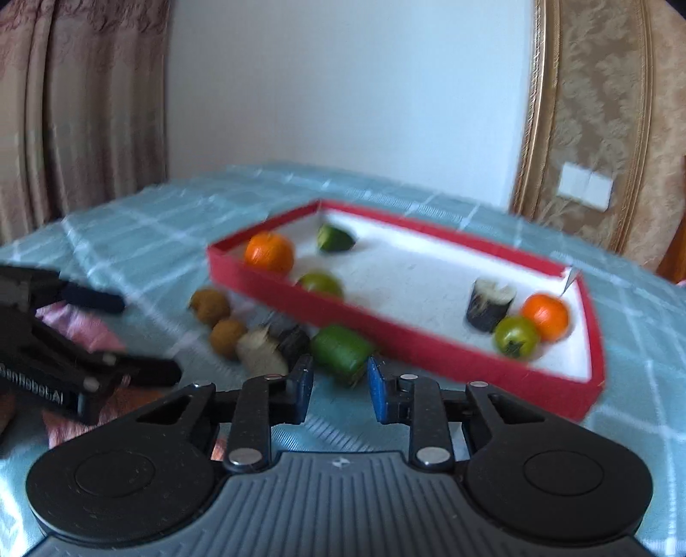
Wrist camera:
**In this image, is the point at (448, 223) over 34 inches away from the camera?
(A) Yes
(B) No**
B

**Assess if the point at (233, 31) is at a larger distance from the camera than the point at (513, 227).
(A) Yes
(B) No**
A

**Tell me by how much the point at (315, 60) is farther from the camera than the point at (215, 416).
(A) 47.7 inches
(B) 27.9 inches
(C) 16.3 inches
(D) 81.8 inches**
B

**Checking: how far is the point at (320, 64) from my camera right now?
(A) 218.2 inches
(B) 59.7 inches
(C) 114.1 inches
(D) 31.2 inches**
D

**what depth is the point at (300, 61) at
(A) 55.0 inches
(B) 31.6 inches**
B

